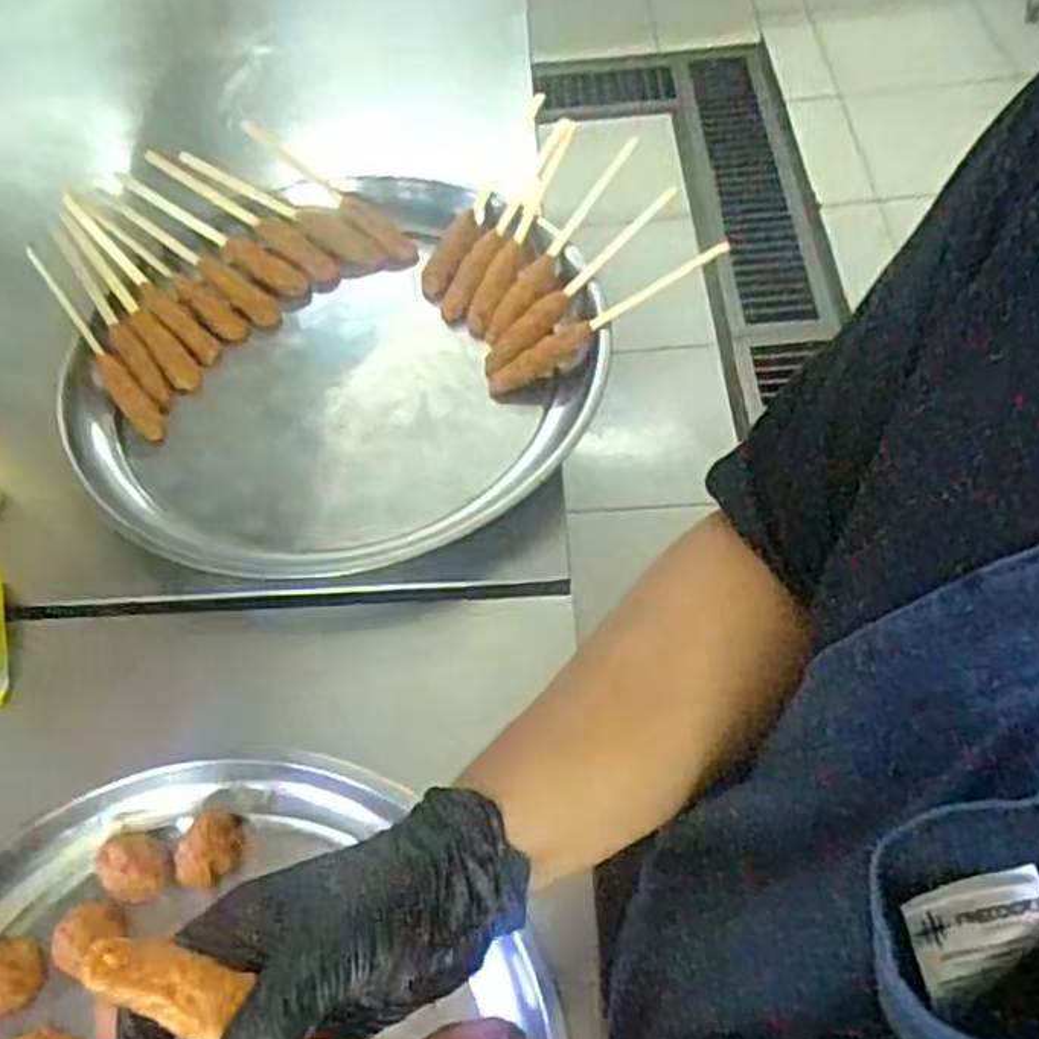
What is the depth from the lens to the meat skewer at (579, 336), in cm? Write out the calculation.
Edges: (488, 385), (728, 253)
True span across the view ≈ 21.6 cm
Span in pixels = √((728 - 488)² + (385 - 253)²) = 274 px
Focal length ≈ 980 px
Distance = focal length · true span / span in pixels = 980 · 21.6 / 274 = 77.3 cm
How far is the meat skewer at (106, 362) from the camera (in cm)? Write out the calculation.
Edges: (26, 253), (164, 437)
True span across the view ≈ 19.1 cm
Span in pixels = √((164 - 26)² + (437 - 253)²) = 230 px
Distance = focal length · true span / span in pixels = 980 · 19.1 / 230 = 81.4 cm
